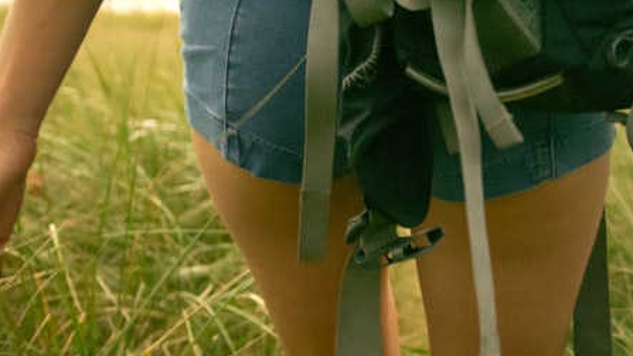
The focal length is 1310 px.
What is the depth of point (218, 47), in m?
1.178
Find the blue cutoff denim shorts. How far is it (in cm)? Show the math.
Location: (271, 85)
Edge pixels: (181, 34), (560, 175)
Span in pixels = sqrt((560 - 181)^2 + (175 - 34)^2) = 404 px
True span: about 36.2 cm
Depth = focal length * true span / span in pixels = 1310 * 36.2 / 404 = 117.4 cm
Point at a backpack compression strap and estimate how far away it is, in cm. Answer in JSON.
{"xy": [466, 91], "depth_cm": 97.3}
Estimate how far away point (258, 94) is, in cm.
116.6
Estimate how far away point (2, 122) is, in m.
1.092
